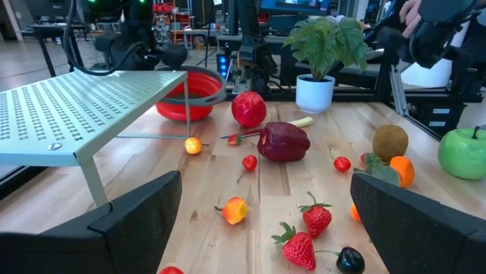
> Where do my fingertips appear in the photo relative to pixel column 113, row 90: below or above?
Below.
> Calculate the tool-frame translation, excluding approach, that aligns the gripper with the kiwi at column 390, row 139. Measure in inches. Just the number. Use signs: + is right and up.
[+9.4, -3.5]
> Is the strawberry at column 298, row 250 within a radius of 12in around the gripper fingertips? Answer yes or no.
Yes.
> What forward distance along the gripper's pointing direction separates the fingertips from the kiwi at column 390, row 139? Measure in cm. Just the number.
29.9
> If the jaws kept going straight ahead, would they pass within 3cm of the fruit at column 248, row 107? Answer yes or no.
No.
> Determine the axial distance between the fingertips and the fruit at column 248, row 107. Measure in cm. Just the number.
42.7
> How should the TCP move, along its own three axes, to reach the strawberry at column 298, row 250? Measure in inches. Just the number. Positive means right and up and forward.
[+1.6, -5.0, +3.6]
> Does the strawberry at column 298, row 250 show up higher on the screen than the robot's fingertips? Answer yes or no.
No.
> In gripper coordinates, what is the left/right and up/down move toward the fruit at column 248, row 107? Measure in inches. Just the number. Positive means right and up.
[-0.2, -2.5]
